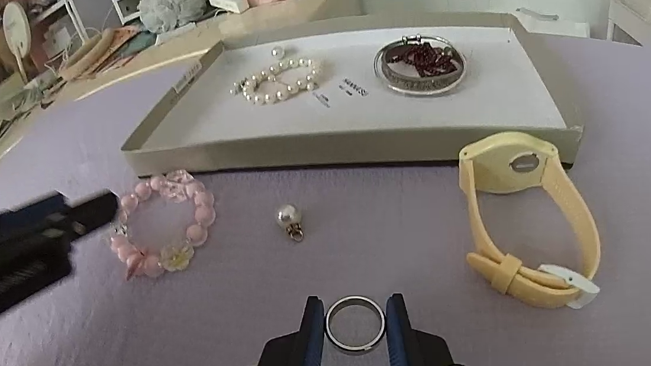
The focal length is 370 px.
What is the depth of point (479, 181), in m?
0.165
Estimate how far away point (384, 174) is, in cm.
19.8
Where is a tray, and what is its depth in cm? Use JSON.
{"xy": [357, 154], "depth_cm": 19.6}
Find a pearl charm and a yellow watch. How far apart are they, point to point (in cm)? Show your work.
Pearl charm: pixel (290, 219), depth ≈ 17.9 cm
Yellow watch: pixel (528, 222), depth ≈ 16.2 cm
Gap in the image plane ≈ 11.6 cm
Depth gap = 17.9 − 16.2 = 1.7 cm
Straight-line distance = √(gap in the image plane² + depth gap²) = √(11.6² + 1.7²) = 11.7 cm
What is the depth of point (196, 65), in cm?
30.4
